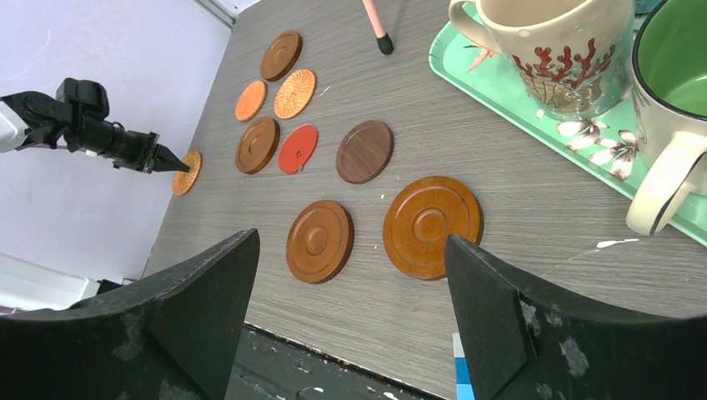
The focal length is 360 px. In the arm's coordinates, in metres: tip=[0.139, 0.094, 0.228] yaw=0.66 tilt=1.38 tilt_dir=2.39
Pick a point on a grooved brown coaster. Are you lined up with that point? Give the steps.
Grooved brown coaster: at (364, 153)
Going straight down, the gripper lands at: (512, 308)
Offset right in the picture: about -0.147 m
Offset up in the picture: about 0.208 m
Picture right, in the arm's axes = (cos(yaw), sin(yaw)) = (cos(0.66), sin(0.66)) = (0.790, 0.613)
Picture up, in the arm's axes = (-sin(yaw), cos(yaw)) = (-0.613, 0.790)
Move = offset right * picture right + offset up * picture up = -0.147 * (0.790, 0.613) + 0.208 * (-0.613, 0.790) = (-0.244, 0.074) m
New position = tip + move = (0.139, 0.094) + (-0.244, 0.074) = (-0.105, 0.168) m
Length of the move = sqrt((-0.244)^2 + 0.074^2) = 0.255 m
Lined up (within 0.02 m)? 0.255 >= 0.02, so no
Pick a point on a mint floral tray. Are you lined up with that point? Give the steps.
Mint floral tray: at (595, 142)
Going straight down, the gripper lands at: (512, 308)
Offset right in the picture: about 0.094 m
Offset up in the picture: about 0.129 m
Picture right, in the arm's axes = (cos(yaw), sin(yaw)) = (cos(0.66), sin(0.66)) = (0.790, 0.613)
Picture up, in the arm's axes = (-sin(yaw), cos(yaw)) = (-0.613, 0.790)
Move = offset right * picture right + offset up * picture up = 0.094 * (0.790, 0.613) + 0.129 * (-0.613, 0.790) = (-0.005, 0.160) m
New position = tip + move = (0.139, 0.094) + (-0.005, 0.160) = (0.134, 0.254) m
Length of the move = sqrt((-0.005)^2 + 0.160^2) = 0.160 m
Lined up (within 0.02 m)? 0.160 >= 0.02, so no
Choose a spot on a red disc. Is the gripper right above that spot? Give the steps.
Red disc: at (300, 142)
Going straight down, the gripper lands at: (512, 308)
Offset right in the picture: about -0.275 m
Offset up in the picture: about 0.280 m
Picture right, in the arm's axes = (cos(yaw), sin(yaw)) = (cos(0.66), sin(0.66)) = (0.790, 0.613)
Picture up, in the arm's axes = (-sin(yaw), cos(yaw)) = (-0.613, 0.790)
Move = offset right * picture right + offset up * picture up = -0.275 * (0.790, 0.613) + 0.280 * (-0.613, 0.790) = (-0.389, 0.053) m
New position = tip + move = (0.139, 0.094) + (-0.389, 0.053) = (-0.250, 0.147) m
Length of the move = sqrt((-0.389)^2 + 0.053^2) = 0.393 m
Lined up (within 0.02 m)? 0.393 >= 0.02, so no
